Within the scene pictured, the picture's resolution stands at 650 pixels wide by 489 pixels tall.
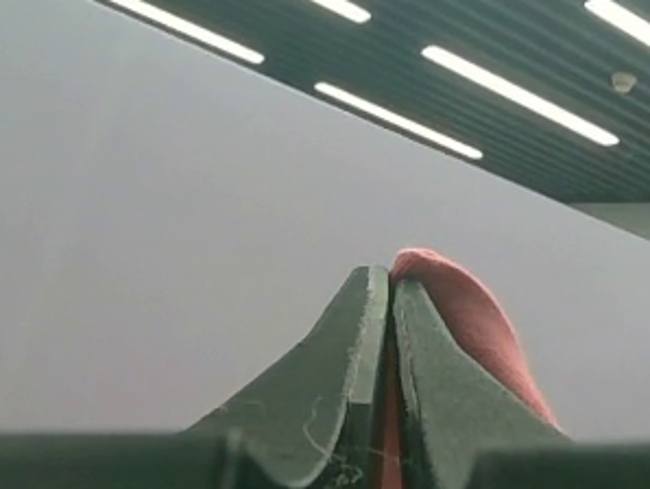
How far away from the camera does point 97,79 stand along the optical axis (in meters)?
0.76

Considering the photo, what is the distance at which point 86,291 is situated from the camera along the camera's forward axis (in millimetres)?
755

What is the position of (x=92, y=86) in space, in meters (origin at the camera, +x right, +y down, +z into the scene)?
(-0.202, -0.139, 0.757)

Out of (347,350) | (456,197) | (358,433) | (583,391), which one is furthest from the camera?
(583,391)

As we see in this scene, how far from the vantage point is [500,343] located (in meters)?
0.14

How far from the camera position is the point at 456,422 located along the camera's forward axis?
0.272 feet

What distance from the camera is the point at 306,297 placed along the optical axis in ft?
2.74

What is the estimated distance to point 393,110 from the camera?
13.981ft

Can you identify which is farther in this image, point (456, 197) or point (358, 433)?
point (456, 197)

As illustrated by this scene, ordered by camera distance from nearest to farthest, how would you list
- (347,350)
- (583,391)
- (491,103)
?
(347,350) → (583,391) → (491,103)

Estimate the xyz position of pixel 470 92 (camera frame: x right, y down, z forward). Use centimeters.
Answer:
(67.2, -69.9, 388.3)

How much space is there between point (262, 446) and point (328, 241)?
76.9 centimetres

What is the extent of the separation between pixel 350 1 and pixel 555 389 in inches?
108.40

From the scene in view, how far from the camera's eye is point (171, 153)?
0.79m

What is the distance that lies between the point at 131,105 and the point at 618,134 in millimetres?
3454

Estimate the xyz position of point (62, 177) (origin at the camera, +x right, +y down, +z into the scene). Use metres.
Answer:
(-0.223, -0.058, 0.748)

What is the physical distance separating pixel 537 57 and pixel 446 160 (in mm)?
2747

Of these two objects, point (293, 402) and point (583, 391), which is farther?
point (583, 391)

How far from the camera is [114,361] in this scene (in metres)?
0.76

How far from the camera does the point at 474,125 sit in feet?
13.73

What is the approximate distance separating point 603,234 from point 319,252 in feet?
1.20

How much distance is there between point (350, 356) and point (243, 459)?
6.6cm
